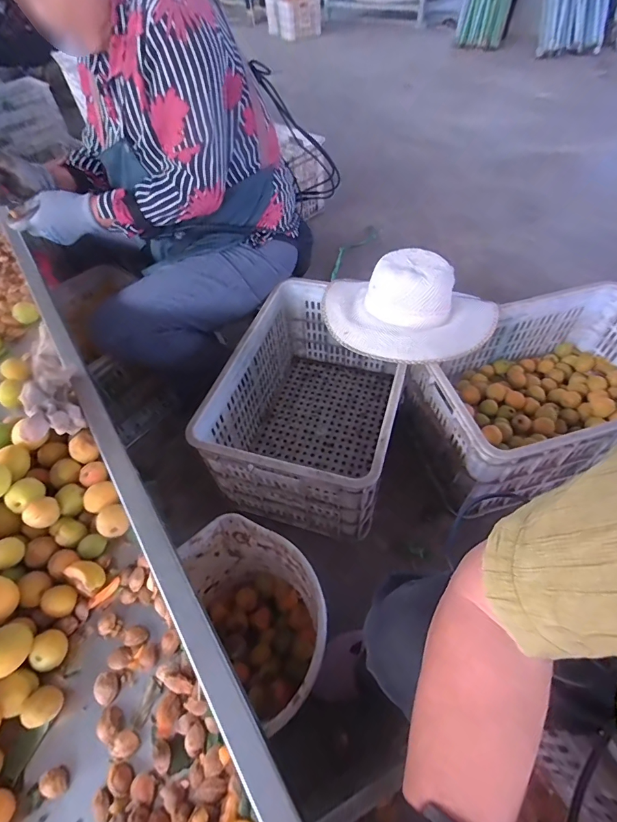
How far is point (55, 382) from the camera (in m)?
0.561
